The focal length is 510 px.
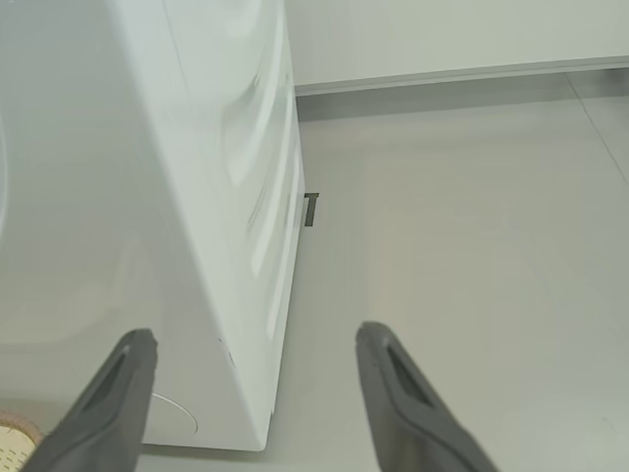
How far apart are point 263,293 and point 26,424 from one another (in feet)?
0.70

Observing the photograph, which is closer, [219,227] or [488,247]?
[219,227]

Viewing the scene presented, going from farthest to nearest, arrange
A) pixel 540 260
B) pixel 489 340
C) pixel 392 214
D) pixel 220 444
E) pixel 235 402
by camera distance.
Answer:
pixel 392 214, pixel 540 260, pixel 489 340, pixel 220 444, pixel 235 402

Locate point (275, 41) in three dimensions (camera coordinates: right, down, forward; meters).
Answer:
(-0.042, -0.198, 0.536)

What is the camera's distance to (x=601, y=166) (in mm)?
773

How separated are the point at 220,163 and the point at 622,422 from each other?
43.1 cm

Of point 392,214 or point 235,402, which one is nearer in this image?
point 235,402

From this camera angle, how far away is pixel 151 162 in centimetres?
24.2

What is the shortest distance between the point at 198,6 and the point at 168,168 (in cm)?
10.1

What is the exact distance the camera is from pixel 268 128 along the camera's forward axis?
0.47 m

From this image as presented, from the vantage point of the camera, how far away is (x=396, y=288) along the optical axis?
2.058 feet

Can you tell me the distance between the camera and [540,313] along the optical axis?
1.910 ft

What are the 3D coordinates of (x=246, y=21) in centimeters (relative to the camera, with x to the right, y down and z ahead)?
(-5.3, -16.4, 40.0)

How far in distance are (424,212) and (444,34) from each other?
0.995 ft

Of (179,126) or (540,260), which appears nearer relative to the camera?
(179,126)

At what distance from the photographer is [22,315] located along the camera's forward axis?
1.089 ft

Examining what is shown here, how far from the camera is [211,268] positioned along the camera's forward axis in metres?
0.30

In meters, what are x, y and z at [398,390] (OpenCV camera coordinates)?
(0.014, 0.027, 0.089)

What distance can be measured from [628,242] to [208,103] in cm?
56.8

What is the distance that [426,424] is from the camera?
81 millimetres

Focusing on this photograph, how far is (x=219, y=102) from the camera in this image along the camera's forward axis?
1.061 ft

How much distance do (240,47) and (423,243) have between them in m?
0.39

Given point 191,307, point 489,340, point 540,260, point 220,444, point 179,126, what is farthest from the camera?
point 540,260
